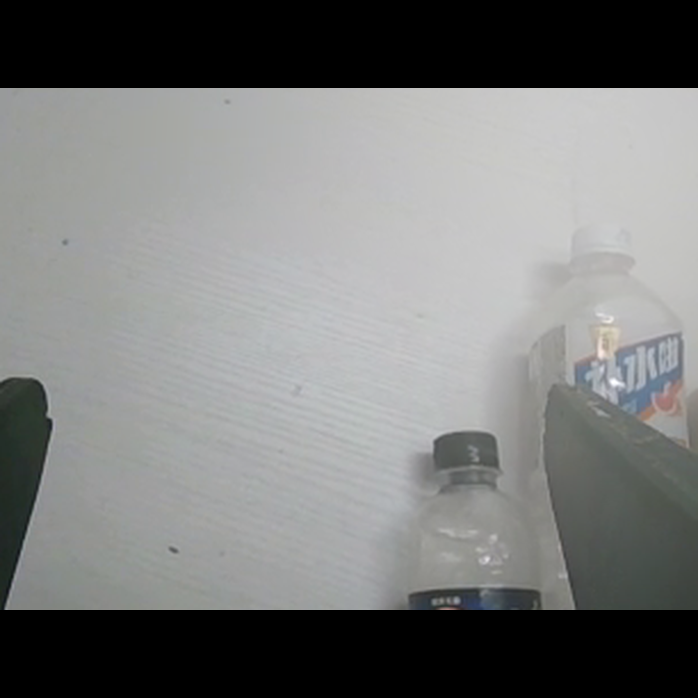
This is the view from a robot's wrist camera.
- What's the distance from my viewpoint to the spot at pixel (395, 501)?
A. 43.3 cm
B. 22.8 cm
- A
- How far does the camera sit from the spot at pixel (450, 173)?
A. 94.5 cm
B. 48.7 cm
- B
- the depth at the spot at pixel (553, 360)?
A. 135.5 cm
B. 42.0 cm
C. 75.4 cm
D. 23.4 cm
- B
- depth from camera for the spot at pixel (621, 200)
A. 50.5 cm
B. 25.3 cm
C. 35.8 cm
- A
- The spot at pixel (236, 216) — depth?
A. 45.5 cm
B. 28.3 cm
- A
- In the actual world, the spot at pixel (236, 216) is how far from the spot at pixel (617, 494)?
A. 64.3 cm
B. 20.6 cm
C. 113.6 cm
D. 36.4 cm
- D
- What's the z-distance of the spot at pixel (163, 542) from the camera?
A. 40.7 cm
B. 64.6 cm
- A
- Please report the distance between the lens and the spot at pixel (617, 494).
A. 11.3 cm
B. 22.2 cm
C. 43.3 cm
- A
